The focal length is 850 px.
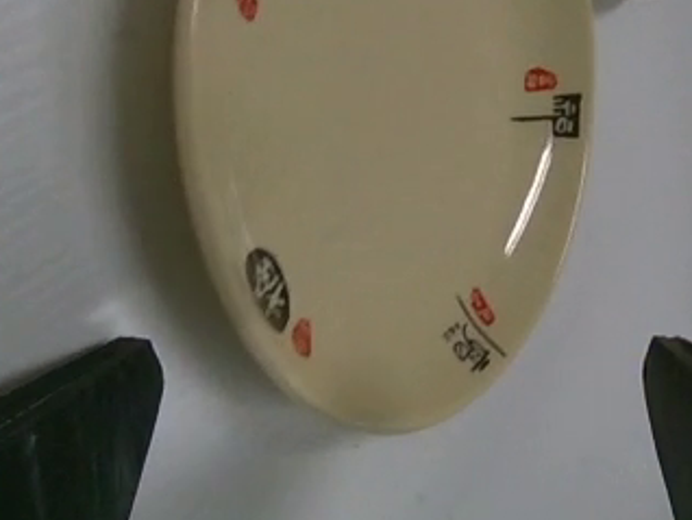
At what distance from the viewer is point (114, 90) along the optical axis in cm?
14.4

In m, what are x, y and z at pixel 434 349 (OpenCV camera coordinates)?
(0.022, 0.022, 0.213)

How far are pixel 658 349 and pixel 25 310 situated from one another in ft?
0.332

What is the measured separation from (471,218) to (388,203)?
1.37 inches

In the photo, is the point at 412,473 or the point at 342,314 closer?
the point at 342,314

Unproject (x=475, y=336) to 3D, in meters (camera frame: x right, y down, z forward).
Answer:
(0.034, 0.020, 0.223)

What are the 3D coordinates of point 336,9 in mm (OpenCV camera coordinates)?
(-2, -52, 178)

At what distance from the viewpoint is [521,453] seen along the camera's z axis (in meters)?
0.277

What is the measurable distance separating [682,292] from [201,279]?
289 millimetres

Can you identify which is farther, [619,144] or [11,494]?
[619,144]

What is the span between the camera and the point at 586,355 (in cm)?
30.9

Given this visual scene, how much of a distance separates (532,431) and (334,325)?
120 mm

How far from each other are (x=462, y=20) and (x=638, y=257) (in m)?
0.163

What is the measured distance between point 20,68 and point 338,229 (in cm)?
7.6

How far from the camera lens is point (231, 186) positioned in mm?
159

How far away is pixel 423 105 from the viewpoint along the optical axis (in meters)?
0.206

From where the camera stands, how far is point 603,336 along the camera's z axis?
0.319 meters

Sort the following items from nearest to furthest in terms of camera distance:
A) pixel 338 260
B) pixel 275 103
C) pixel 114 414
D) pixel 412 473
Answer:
1. pixel 114 414
2. pixel 275 103
3. pixel 338 260
4. pixel 412 473

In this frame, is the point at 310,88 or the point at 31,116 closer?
the point at 31,116

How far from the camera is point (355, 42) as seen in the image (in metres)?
0.185

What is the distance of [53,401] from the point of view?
0.375 ft

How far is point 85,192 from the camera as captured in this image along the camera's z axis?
5.63 inches

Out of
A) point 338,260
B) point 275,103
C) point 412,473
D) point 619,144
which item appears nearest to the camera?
point 275,103
